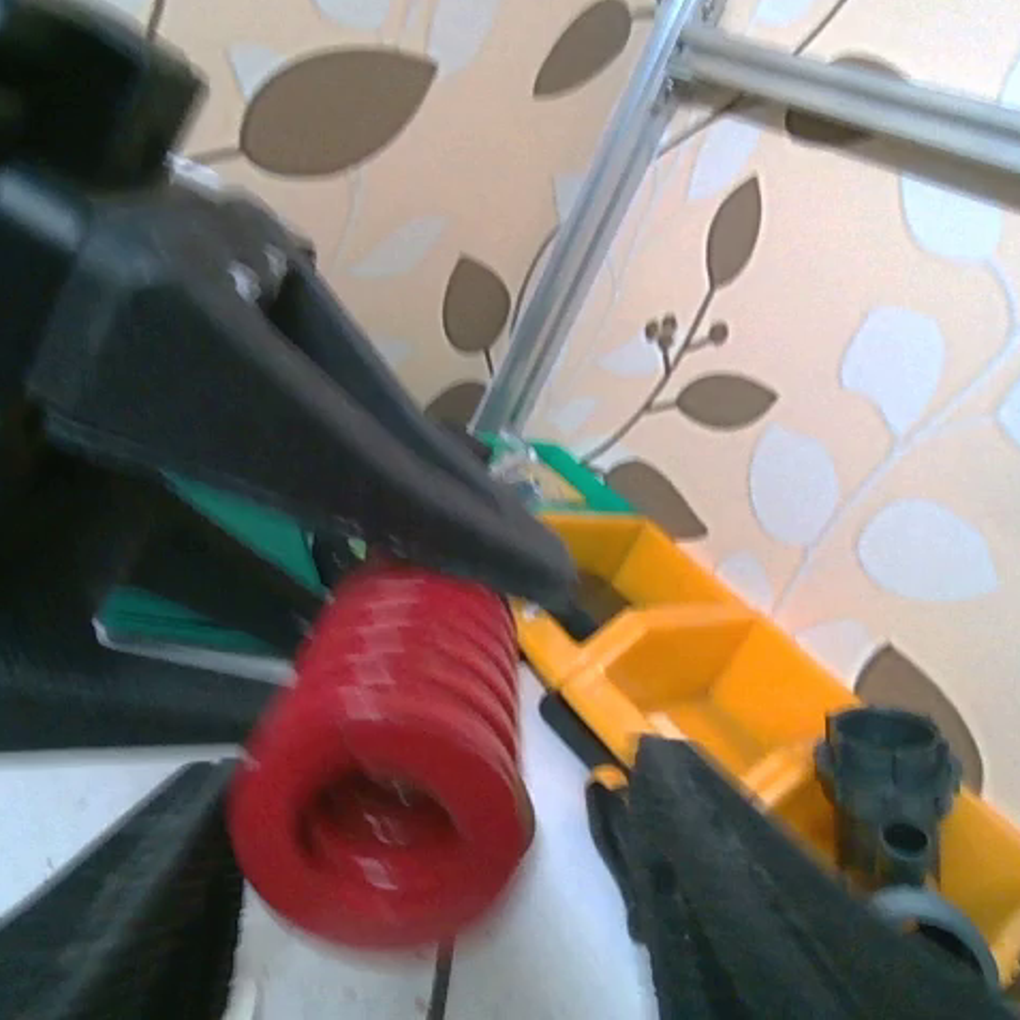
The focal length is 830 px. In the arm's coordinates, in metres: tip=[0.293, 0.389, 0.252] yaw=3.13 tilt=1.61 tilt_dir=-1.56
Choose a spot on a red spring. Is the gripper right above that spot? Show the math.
Red spring: at (377, 807)
Spot straight below the gripper: (425, 790)
Gap right in the picture ≈ -0.010 m
Gap up in the picture ≈ -0.020 m
Picture right, in the arm's axes = (cos(yaw), sin(yaw)) = (cos(3.13), sin(3.13)) = (-1.000, 0.012)
Picture up, in the arm's axes = (-sin(yaw), cos(yaw)) = (-0.012, -1.000)
Move = gap right * picture right + gap up * picture up = -0.010 * (-1.000, 0.012) + (-0.020) * (-0.012, -1.000) = (0.010, 0.020) m
Goal = tip + move = (0.293, 0.389) + (0.010, 0.020) = (0.303, 0.409) m
Length of the move = sqrt(0.010^2 + 0.020^2) = 0.022 m
Lined up (within 0.02 m)? 0.022 >= 0.02, so no
